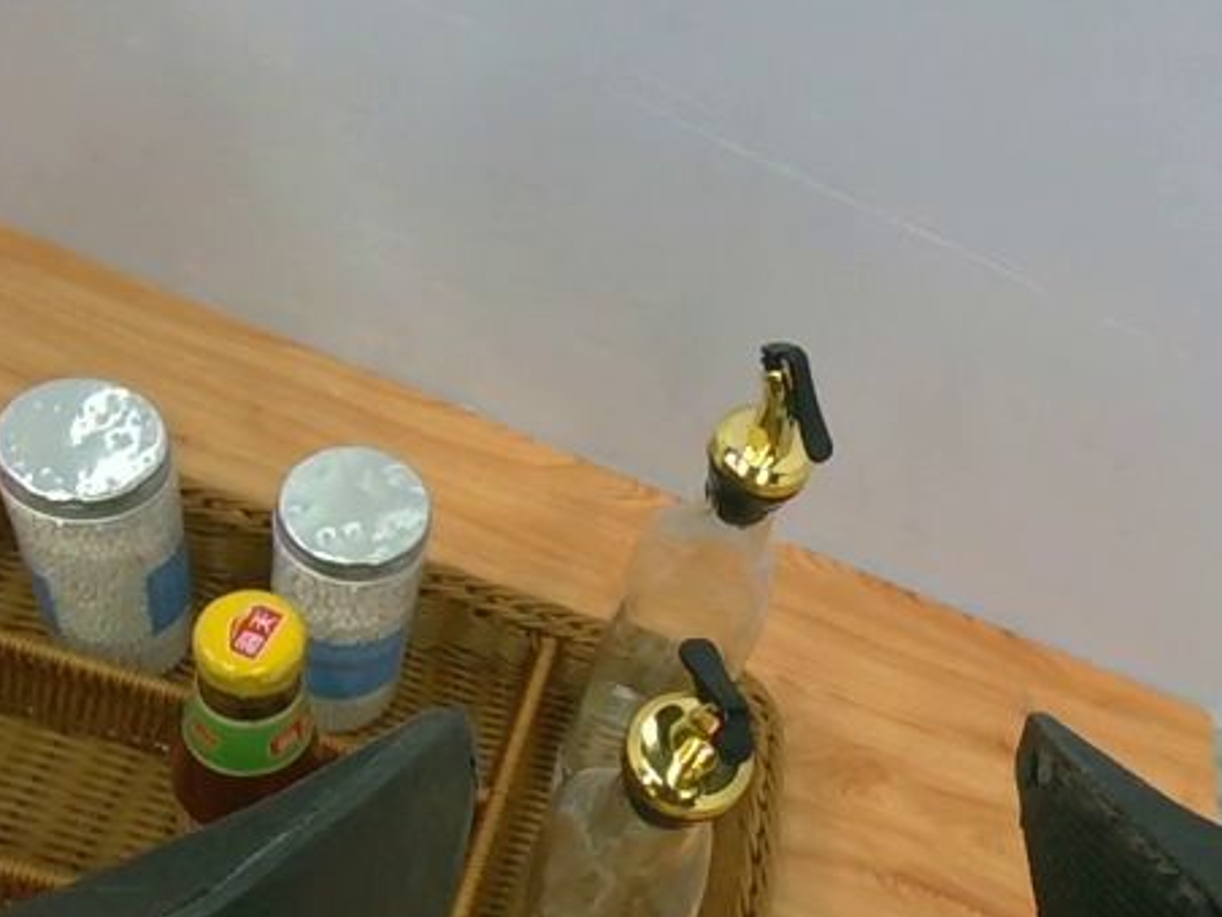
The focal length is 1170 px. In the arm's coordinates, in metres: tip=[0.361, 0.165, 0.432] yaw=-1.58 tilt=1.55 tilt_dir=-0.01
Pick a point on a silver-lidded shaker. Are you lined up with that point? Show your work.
Silver-lidded shaker: pixel (85, 466)
Where the gripper would land, going straight down: below the picture
Gap right in the picture ≈ -0.174 m
Gap up in the picture ≈ 0.216 m
Picture right, in the arm's axes = (cos(yaw), sin(yaw)) = (cos(-1.58), sin(-1.58)) = (-0.009, -1.000)
Picture up, in the arm's axes = (-sin(yaw), cos(yaw)) = (1.000, -0.009)
Move = gap right × picture right + gap up × picture up = -0.174 × (-0.009, -1.000) + 0.216 × (1.000, -0.009) = (0.218, 0.172) m
Goal = tip + move = (0.361, 0.165) + (0.218, 0.172) = (0.579, 0.337) m
Length of the move = √(0.218² + 0.172²) = 0.278 m
Lined up (within 0.02 m)? 0.278 ≥ 0.02, so no
